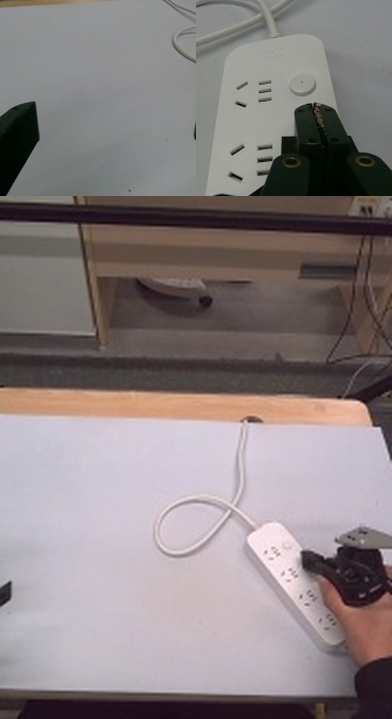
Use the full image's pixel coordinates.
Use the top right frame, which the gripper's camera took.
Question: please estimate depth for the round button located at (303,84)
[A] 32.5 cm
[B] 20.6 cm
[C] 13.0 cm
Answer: [C]

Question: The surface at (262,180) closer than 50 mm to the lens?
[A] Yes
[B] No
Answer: [B]

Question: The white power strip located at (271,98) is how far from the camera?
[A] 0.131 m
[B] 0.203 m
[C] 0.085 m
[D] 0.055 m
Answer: [A]

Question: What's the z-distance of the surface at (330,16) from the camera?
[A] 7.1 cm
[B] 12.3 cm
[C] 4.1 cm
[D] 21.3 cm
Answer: [D]

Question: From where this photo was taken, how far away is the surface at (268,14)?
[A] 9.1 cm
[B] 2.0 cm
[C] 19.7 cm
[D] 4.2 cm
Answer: [C]

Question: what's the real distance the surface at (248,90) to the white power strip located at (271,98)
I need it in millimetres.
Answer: 16 mm

